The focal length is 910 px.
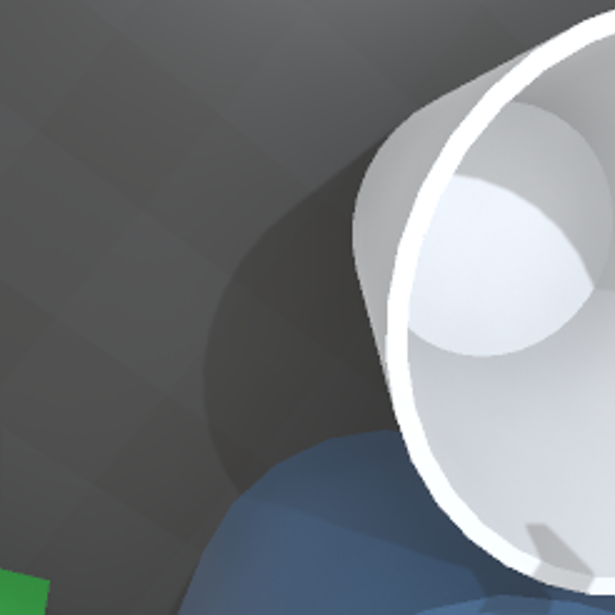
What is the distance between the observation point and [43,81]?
0.18 meters

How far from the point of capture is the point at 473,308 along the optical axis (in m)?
0.21

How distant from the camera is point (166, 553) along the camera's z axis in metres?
0.21

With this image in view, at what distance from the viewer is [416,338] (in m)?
0.20

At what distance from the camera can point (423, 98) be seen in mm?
196

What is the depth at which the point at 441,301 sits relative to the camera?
204mm

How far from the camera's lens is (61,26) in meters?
0.18

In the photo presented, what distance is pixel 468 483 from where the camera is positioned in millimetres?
145
